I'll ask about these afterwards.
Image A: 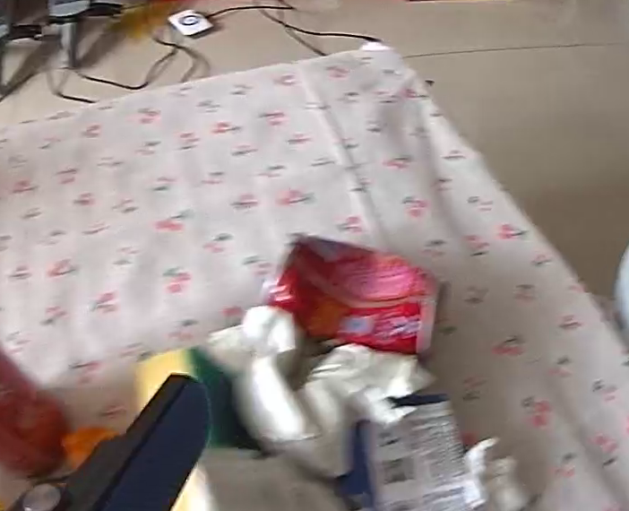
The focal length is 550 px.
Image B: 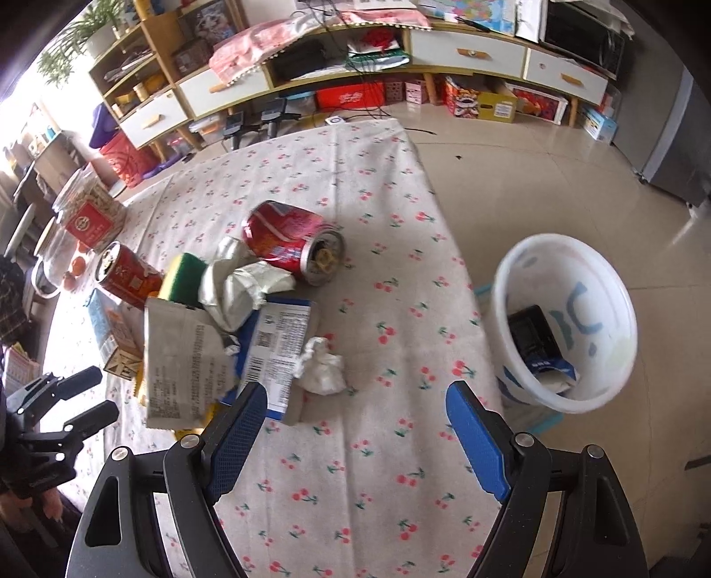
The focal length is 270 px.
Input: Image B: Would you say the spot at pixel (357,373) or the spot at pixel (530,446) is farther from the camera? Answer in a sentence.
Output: I'd go with the spot at pixel (357,373).
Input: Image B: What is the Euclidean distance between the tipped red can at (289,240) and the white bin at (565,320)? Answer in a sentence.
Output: They're about 15.0 inches apart.
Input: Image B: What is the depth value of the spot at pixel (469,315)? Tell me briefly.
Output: 8.2 inches, roughly.
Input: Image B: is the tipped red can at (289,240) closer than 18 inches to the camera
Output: yes
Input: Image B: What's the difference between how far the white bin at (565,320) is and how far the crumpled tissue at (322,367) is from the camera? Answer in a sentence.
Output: I'd say 5.2 inches.
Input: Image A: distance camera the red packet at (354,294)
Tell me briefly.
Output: 11.0 inches, roughly.
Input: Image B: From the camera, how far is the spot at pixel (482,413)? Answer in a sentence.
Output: Its depth is about 3.3 inches.
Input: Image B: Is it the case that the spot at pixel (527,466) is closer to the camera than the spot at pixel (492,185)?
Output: yes
